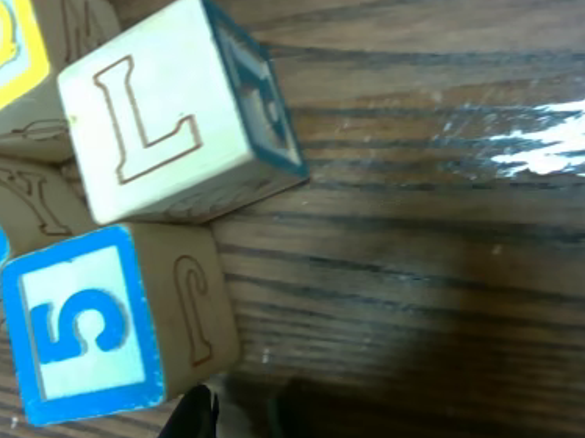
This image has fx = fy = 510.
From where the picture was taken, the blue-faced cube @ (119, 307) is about 83 mm away.
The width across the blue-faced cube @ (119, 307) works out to 41 mm.
